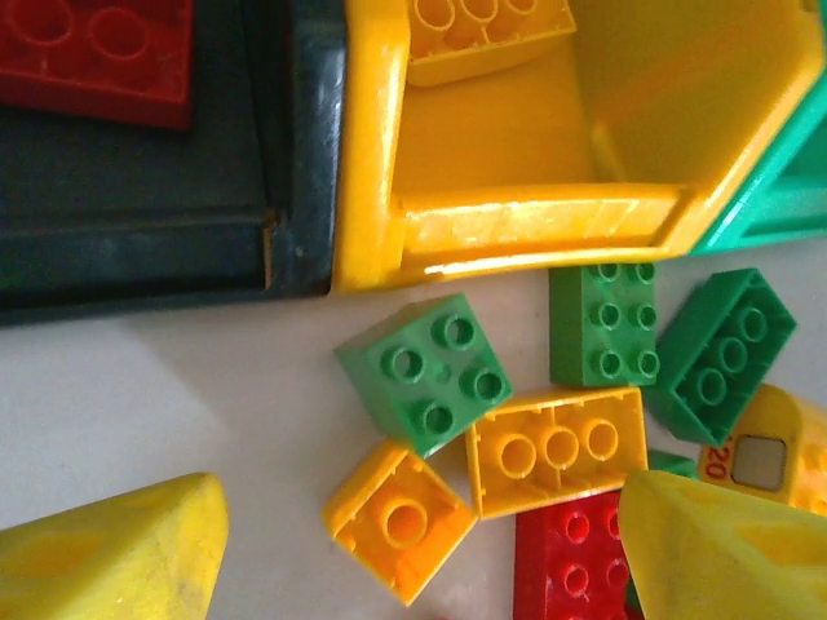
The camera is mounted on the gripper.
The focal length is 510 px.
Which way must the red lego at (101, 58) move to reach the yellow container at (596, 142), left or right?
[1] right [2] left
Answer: 1
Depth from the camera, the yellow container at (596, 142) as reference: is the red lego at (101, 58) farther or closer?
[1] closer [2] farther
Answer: 1
